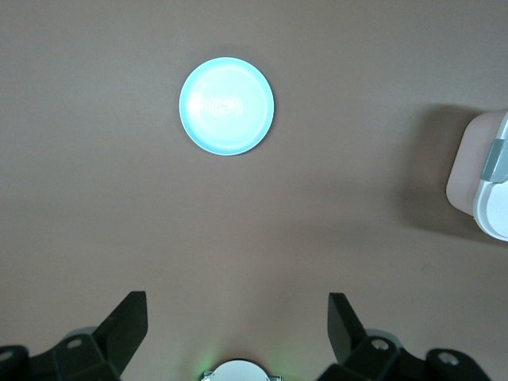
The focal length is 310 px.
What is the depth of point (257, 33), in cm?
58.5
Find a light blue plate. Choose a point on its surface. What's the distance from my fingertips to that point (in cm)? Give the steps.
Where the fingertips would meet: at (237, 310), depth ≈ 16.4 cm
Light blue plate: at (226, 97), depth ≈ 59.9 cm
Forward = object depth - fingertip depth = 59.9 - 16.4 = 43.5 cm
Right of the fingertips ≈ -4.8 cm
Down from the fingertips ≈ -25.1 cm
Distance = √(forward² + right² + down²) = √(43.5² + (-4.8)² + (-25.1)²) = 50.5 cm
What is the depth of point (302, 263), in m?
0.671
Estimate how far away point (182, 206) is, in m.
0.655
